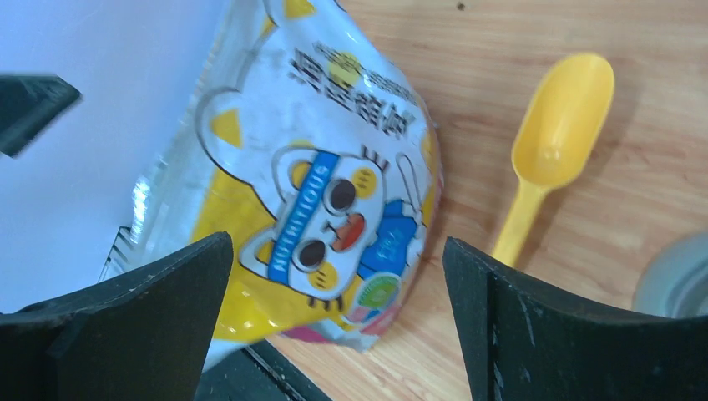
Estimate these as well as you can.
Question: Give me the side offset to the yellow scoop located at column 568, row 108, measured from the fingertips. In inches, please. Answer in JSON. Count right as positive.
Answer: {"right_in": 7.8}

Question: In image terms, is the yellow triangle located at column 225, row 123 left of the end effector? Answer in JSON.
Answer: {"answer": true}

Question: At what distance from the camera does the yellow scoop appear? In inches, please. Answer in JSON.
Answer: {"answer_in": 12.4}

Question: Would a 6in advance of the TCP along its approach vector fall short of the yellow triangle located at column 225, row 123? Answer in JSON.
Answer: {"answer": false}

